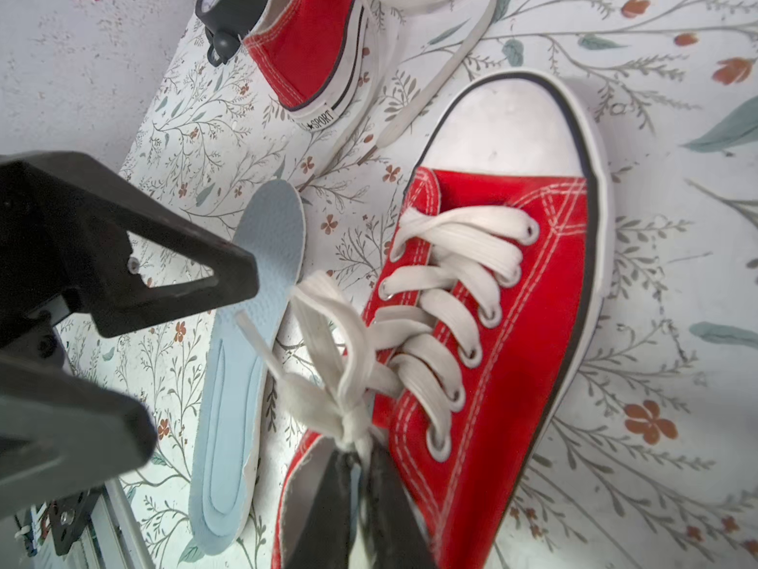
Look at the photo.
Q1. For the red shoe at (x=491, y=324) to have a larger x coordinate than the light-blue insole, which way must the x-axis increase across the image: left or right?
A1. right

Q2. Does nudging the red shoe toward the left edge of the picture mean closing in on the light-blue insole sideways?
A2. yes

Q3. First claim: the light-blue insole is not nearer the camera than the red shoe. Second claim: the red shoe is not nearer the camera than the light-blue insole. Which is accurate, the second claim or the first claim?
A3. the first claim

Q4. If this scene were split into depth-ordered layers for compositing, would the layer for the light-blue insole sit above the layer for the red shoe?
A4. no

